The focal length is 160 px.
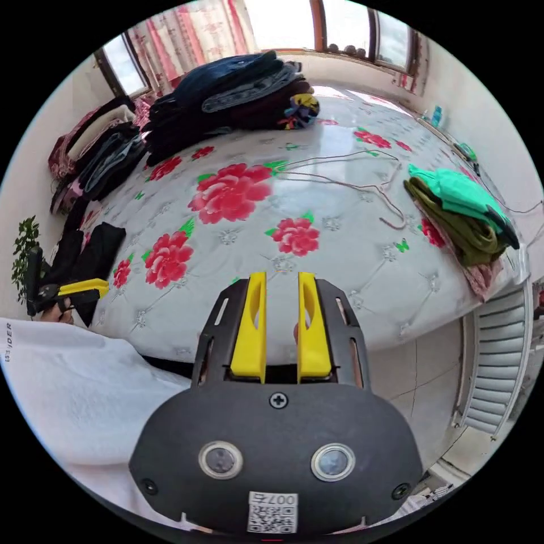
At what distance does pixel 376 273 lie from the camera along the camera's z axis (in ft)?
0.773

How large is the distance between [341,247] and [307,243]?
0.197 feet

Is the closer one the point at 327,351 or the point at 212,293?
the point at 327,351

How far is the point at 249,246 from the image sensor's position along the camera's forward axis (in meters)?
0.277

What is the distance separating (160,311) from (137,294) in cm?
9.3

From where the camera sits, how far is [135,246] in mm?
325

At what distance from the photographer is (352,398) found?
42mm

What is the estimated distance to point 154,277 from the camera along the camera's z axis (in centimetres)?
28.7

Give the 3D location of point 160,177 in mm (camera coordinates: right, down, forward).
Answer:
(-397, -353, 415)

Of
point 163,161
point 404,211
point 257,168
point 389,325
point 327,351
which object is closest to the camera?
point 327,351

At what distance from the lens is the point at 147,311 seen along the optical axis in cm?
26.7

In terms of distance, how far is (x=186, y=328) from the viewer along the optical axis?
0.813 ft

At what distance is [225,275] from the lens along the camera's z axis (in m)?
0.266

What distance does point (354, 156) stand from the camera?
0.337 meters

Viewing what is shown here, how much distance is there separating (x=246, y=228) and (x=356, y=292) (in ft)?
0.736

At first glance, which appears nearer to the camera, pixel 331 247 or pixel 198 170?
pixel 331 247

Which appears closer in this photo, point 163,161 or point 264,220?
point 264,220

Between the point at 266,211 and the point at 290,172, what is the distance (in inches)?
5.23

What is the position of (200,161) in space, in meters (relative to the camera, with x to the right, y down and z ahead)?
(-0.231, -0.373, 0.401)

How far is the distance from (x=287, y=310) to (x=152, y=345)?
0.910 feet

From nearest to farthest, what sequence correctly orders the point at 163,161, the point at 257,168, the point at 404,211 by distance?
the point at 404,211 < the point at 257,168 < the point at 163,161

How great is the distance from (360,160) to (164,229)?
54.6 centimetres

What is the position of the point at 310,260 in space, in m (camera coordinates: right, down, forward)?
(0.062, -0.027, 0.255)
